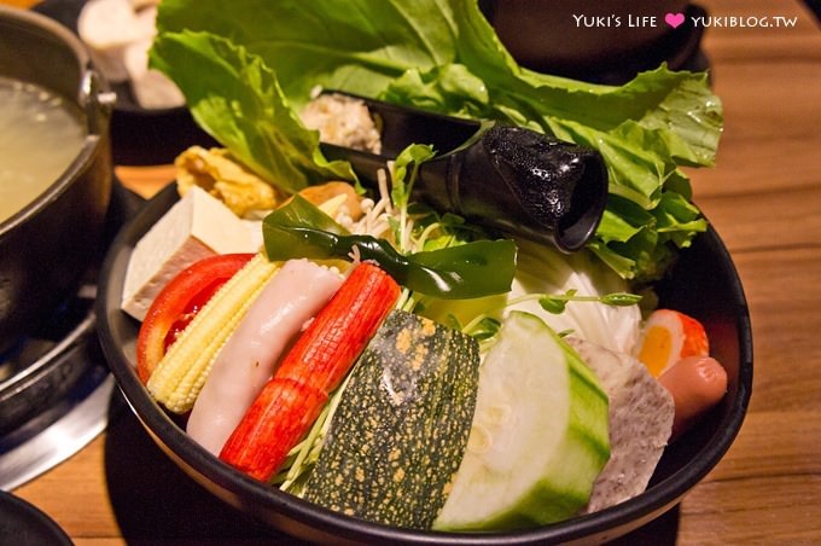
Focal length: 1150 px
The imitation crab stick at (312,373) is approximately 0.7 in in width.
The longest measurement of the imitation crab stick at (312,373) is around 3.1 in.
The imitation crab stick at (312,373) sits 14.6 in from the camera.
